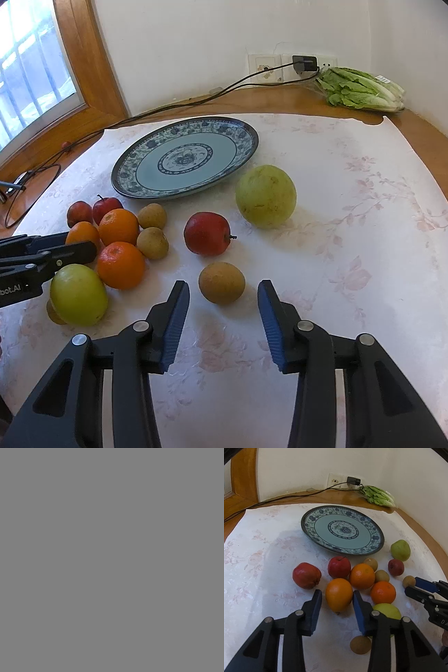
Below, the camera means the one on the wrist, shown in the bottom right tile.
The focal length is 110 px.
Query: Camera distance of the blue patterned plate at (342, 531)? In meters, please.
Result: 0.214 meters from the camera.
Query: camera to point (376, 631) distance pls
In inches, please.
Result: Close to 2.2 inches.
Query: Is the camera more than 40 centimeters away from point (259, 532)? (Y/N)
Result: N.
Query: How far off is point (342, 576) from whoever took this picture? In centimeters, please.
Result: I'd say 13.3 centimeters.
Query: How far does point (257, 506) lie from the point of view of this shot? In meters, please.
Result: It's 0.270 meters away.
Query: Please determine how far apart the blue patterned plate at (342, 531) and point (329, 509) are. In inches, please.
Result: ~3.3 inches
